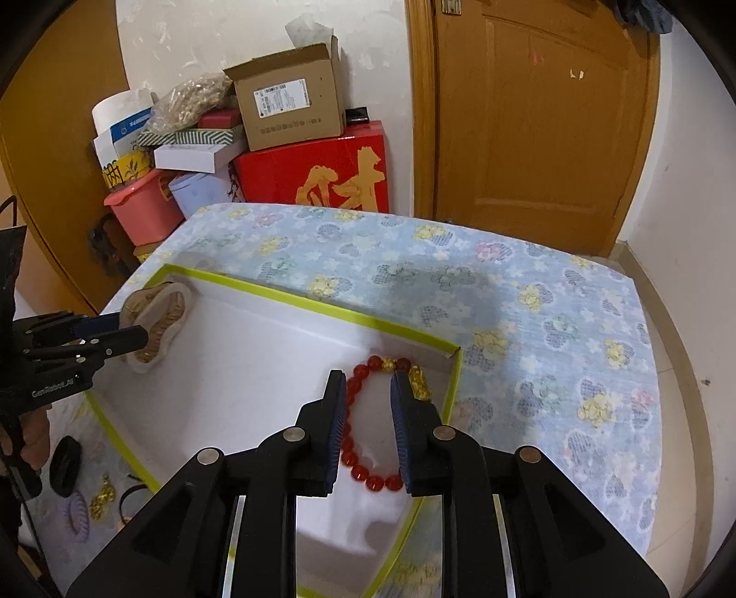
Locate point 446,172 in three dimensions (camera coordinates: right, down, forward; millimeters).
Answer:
(244, -413, 769)

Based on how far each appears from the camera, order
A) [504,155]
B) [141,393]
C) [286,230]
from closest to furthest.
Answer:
[141,393] < [286,230] < [504,155]

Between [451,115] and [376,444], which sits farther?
[451,115]

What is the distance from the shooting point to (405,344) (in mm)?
162

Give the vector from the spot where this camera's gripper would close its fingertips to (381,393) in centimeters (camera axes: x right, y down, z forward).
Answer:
(0.8, 1.5, 3.6)

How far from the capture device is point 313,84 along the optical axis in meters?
0.490

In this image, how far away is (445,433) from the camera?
0.076 meters

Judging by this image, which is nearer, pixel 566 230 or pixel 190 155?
pixel 190 155

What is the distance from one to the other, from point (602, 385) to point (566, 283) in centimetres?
10.1

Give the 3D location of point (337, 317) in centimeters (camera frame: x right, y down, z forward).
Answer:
(-1.8, 0.5, 17.5)

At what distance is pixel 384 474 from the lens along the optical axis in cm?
13.3

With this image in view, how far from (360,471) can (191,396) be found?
134 millimetres

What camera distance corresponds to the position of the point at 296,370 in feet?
0.595

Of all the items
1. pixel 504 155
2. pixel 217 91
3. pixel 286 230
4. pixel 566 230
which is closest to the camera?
pixel 286 230

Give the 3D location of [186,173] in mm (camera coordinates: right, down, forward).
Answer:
(-481, -359, 579)

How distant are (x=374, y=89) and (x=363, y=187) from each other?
30.3 cm

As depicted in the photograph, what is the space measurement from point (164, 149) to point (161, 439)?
27.74 inches

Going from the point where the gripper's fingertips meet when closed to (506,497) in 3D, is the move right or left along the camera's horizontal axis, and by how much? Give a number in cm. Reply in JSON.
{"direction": "right", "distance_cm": 3.8}

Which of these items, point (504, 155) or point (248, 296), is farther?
point (504, 155)

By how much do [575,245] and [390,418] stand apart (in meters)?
1.197

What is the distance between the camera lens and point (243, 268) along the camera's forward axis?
259mm

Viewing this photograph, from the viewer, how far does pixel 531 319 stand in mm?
190

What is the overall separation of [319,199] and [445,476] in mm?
758

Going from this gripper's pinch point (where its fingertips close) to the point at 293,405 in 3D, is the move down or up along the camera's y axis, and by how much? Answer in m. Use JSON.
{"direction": "down", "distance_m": 0.024}

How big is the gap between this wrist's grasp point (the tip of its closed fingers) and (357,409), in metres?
0.040

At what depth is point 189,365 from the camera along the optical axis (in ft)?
0.622

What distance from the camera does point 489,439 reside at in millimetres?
141
